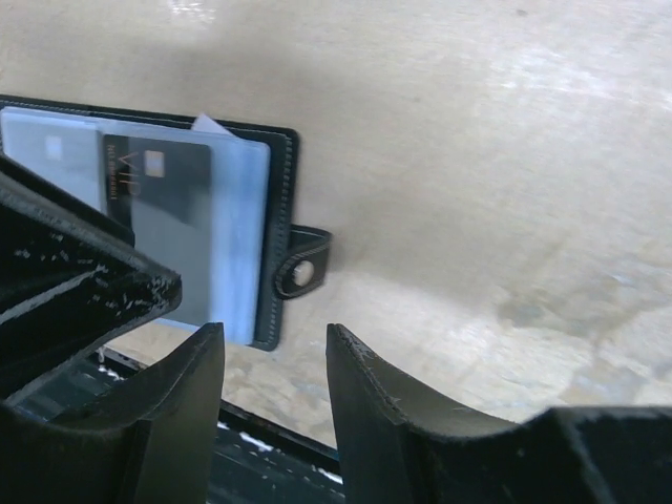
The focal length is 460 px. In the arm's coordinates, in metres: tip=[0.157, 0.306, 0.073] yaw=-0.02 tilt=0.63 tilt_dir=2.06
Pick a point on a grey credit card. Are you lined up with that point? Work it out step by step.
Grey credit card: at (158, 170)
Spot straight below the gripper: (319, 284)
Error right in the picture ≈ -0.071 m
Error up in the picture ≈ 0.049 m
Picture right, in the arm's axes = (cos(yaw), sin(yaw)) = (cos(-0.02), sin(-0.02)) = (1.000, -0.020)
Picture up, in the arm's axes = (-sin(yaw), cos(yaw)) = (0.020, 1.000)
Move = error right * picture right + error up * picture up = -0.071 * (1.000, -0.020) + 0.049 * (0.020, 1.000) = (-0.070, 0.050) m
Goal = tip + move = (0.157, 0.306) + (-0.070, 0.050) = (0.087, 0.356) m
Length of the move = sqrt((-0.070)^2 + 0.050^2) = 0.086 m
Lined up (within 0.02 m)? 0.086 >= 0.02, so no
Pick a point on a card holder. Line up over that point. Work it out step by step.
Card holder: at (297, 244)
Spot straight below the gripper: (319, 284)
Error right in the picture ≈ -0.010 m
Error up in the picture ≈ 0.017 m
Picture right, in the arm's axes = (cos(yaw), sin(yaw)) = (cos(-0.02), sin(-0.02)) = (1.000, -0.020)
Picture up, in the arm's axes = (-sin(yaw), cos(yaw)) = (0.020, 1.000)
Move = error right * picture right + error up * picture up = -0.010 * (1.000, -0.020) + 0.017 * (0.020, 1.000) = (-0.010, 0.017) m
Goal = tip + move = (0.157, 0.306) + (-0.010, 0.017) = (0.147, 0.323) m
Length of the move = sqrt((-0.010)^2 + 0.017^2) = 0.01972 m
Already lined up (within 0.02 m)? 0.01972 < 0.02, so yes
